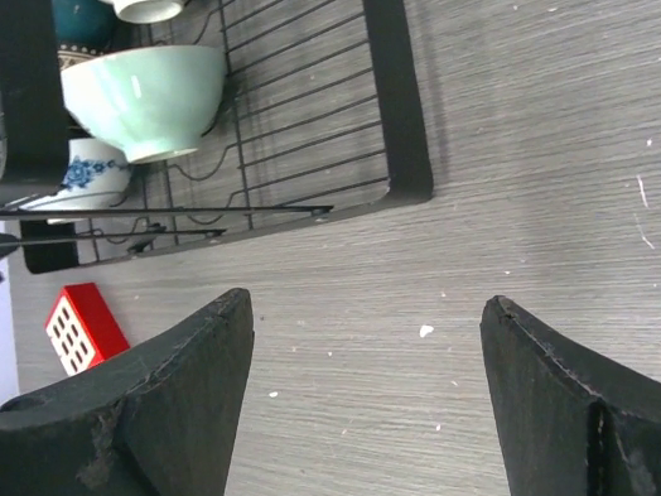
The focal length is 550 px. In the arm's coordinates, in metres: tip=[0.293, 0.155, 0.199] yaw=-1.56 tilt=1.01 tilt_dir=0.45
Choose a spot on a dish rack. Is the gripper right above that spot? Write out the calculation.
Dish rack: at (310, 157)
Spot straight below the gripper: (559, 270)
Offset right in the picture ≈ -0.176 m
Offset up in the picture ≈ 0.077 m
Picture right, in the arm's axes = (cos(yaw), sin(yaw)) = (cos(-1.56), sin(-1.56)) = (0.011, -1.000)
Picture up, in the arm's axes = (-sin(yaw), cos(yaw)) = (1.000, 0.011)
Move = offset right · picture right + offset up · picture up = -0.176 · (0.011, -1.000) + 0.077 · (1.000, 0.011) = (0.075, 0.177) m
New position = tip + move = (0.293, 0.155) + (0.075, 0.177) = (0.368, 0.332) m
Length of the move = √(0.075² + 0.177²) = 0.192 m
Lined up (within 0.02 m)? 0.192 ≥ 0.02, so no
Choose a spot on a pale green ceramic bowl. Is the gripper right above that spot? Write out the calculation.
Pale green ceramic bowl: at (144, 92)
Spot straight below the gripper: (559, 270)
Offset right in the picture ≈ -0.242 m
Offset up in the picture ≈ 0.115 m
Picture right, in the arm's axes = (cos(yaw), sin(yaw)) = (cos(-1.56), sin(-1.56)) = (0.011, -1.000)
Picture up, in the arm's axes = (-sin(yaw), cos(yaw)) = (1.000, 0.011)
Move = offset right · picture right + offset up · picture up = -0.242 · (0.011, -1.000) + 0.115 · (1.000, 0.011) = (0.112, 0.243) m
New position = tip + move = (0.293, 0.155) + (0.112, 0.243) = (0.405, 0.398) m
Length of the move = √(0.112² + 0.243²) = 0.268 m
Lined up (within 0.02 m)? 0.268 ≥ 0.02, so no
